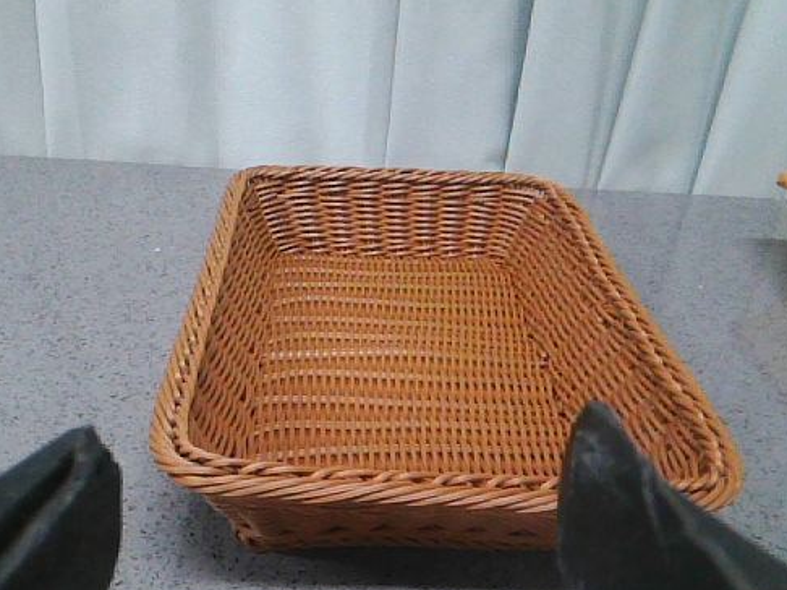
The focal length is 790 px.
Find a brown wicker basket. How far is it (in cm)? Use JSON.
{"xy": [400, 334], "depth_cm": 49.6}
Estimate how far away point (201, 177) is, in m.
0.74
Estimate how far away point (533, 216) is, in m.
0.57
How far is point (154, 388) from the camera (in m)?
0.45
